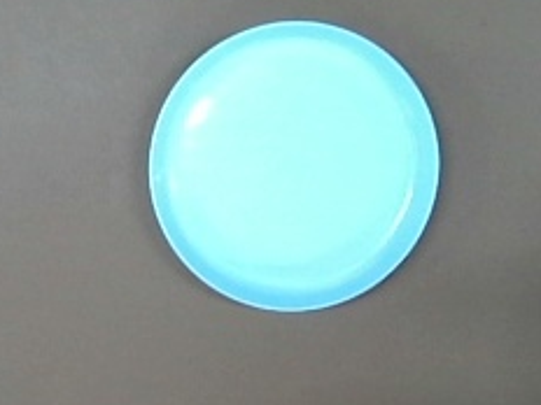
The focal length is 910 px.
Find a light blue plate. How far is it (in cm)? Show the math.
Position in the image: (297, 143)
Endpoints: (150, 166), (439, 166)
Apparent size = 439 − 150 = 289 px
Real size ≈ 18.6 cm
Distance = focal length × real size ÷ apparent size = 910 × 18.6 ÷ 289 = 58.6 cm
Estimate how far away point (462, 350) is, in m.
0.610
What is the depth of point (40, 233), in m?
0.626
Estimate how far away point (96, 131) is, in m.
0.610
